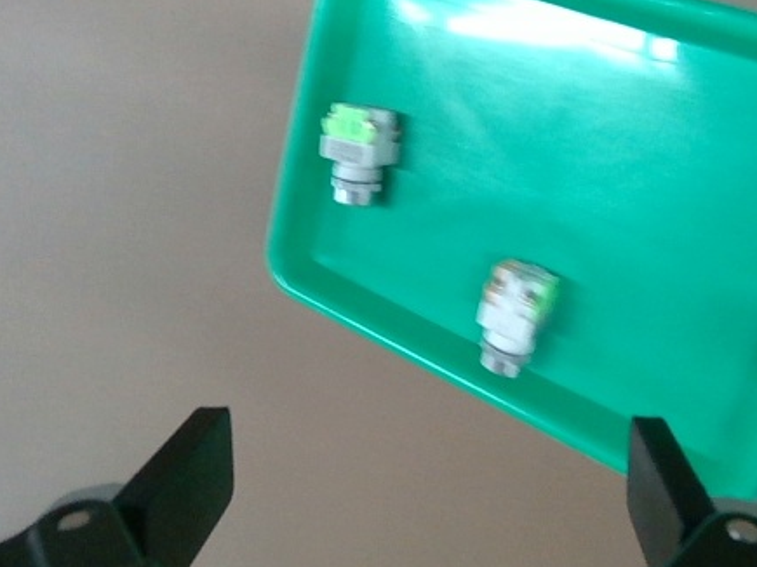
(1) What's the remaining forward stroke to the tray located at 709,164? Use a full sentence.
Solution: Counting only the direction the gripper points, the tray located at 709,164 is ahead of the jaw tips by 0.198 metres.
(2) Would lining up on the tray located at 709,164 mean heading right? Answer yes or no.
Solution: yes
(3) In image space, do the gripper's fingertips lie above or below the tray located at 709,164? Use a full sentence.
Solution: In the image, the gripper's fingertips are below the tray located at 709,164.
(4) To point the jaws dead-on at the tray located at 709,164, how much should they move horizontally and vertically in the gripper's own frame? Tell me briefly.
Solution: You'd move 0.134 metres to the right and 0.063 metres up.
